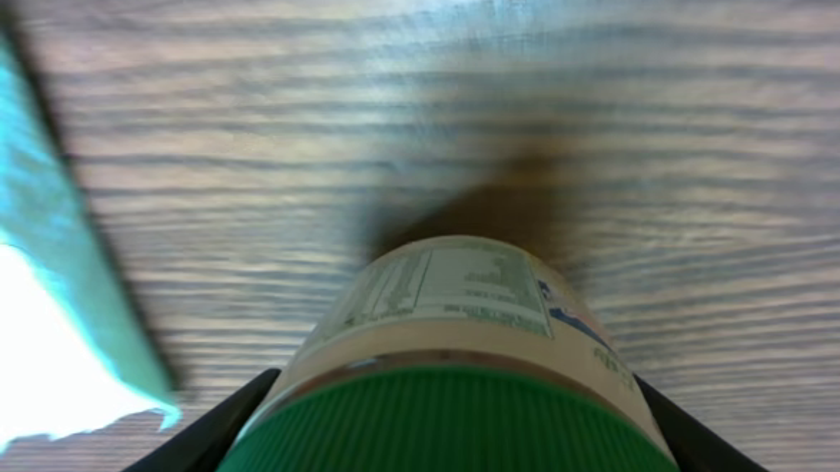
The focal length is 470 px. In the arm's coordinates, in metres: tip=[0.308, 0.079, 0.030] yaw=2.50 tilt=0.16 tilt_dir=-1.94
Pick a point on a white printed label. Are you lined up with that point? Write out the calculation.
White printed label: at (455, 311)
Going straight down, the gripper lands at: (460, 307)
Gap right in the picture ≈ 0.001 m
Gap up in the picture ≈ 0.027 m
Picture right, in the arm's axes = (cos(yaw), sin(yaw)) = (cos(2.50), sin(2.50)) = (-0.801, 0.598)
Picture up, in the arm's axes = (-sin(yaw), cos(yaw)) = (-0.598, -0.801)
Move = gap right × picture right + gap up × picture up = 0.001 × (-0.801, 0.598) + 0.027 × (-0.598, -0.801) = (-0.017, -0.021) m
New position = tip + move = (0.308, 0.079) + (-0.017, -0.021) = (0.291, 0.058) m
Distance to move = √((-0.017)² + (-0.021)²) = 0.027 m
Lined up (within 0.02 m)? 0.027 ≥ 0.02, so no
